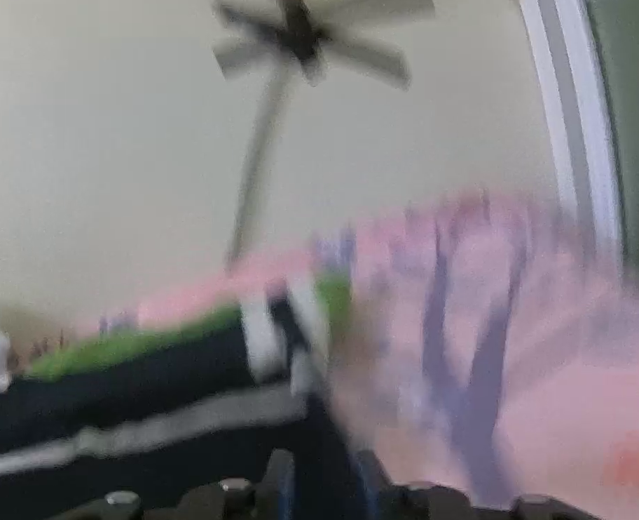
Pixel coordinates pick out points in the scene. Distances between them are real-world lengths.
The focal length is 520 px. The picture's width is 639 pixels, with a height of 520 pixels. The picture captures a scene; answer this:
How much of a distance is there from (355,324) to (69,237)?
372 mm

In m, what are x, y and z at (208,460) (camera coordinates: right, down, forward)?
(-0.059, 0.105, 0.257)

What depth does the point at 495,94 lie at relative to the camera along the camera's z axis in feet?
1.757

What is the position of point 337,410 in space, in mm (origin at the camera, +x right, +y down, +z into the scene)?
(10, 85, 285)

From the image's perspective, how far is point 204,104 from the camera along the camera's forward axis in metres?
0.530

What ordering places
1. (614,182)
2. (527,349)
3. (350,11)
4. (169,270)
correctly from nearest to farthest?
(527,349), (614,182), (350,11), (169,270)

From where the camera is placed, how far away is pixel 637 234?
44.2 cm

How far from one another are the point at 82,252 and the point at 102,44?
0.796 ft

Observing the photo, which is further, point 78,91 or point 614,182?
point 78,91

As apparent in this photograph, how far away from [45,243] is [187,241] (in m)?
0.180

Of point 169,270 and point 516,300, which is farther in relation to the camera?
point 169,270

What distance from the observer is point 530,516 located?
0.076 m

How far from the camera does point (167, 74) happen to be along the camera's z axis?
51.9cm

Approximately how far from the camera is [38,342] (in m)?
0.596

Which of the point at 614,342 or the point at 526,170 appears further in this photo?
the point at 526,170

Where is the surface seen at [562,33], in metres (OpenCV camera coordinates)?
(0.240, -0.236, 0.448)

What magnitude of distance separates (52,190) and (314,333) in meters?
0.401

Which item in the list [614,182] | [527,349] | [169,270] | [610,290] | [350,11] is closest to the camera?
[527,349]

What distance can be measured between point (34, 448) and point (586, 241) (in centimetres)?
57.0

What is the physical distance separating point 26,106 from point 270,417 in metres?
0.477

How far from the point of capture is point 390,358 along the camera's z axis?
1.068 feet

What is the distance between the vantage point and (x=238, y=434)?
269mm

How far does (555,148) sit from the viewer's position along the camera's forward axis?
1.777 feet
